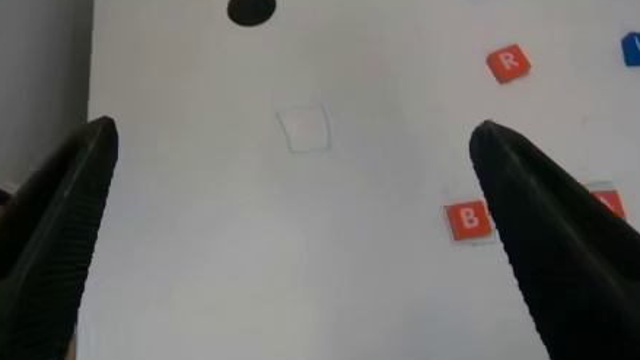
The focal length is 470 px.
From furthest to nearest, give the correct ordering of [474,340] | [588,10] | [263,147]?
1. [588,10]
2. [263,147]
3. [474,340]

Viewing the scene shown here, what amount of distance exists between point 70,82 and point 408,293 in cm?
48.5

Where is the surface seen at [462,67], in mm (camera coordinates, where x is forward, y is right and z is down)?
(512, 147, -118)

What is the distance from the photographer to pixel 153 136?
494 millimetres

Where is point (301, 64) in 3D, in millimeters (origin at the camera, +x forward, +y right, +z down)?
(517, -22, -127)

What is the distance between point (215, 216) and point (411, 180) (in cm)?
19.6

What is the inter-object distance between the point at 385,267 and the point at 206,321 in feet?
0.566

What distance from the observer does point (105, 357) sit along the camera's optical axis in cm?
42.4

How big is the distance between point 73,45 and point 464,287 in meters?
0.549

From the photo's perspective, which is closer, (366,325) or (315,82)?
(366,325)

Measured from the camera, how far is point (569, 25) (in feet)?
1.720

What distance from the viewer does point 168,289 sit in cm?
44.4

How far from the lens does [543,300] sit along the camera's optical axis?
101mm

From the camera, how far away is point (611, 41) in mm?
517

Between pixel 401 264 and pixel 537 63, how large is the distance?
254 mm

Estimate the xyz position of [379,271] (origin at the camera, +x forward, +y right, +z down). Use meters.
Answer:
(0.447, 0.052, 0.083)

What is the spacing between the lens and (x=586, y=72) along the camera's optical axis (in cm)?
50.7

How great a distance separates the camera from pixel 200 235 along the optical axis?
1.507 feet

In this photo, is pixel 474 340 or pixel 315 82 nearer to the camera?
pixel 474 340

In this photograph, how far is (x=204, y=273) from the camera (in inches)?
17.64

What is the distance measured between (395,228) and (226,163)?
17.9 cm

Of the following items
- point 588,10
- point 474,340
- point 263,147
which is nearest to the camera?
point 474,340

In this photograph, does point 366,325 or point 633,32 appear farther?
point 633,32
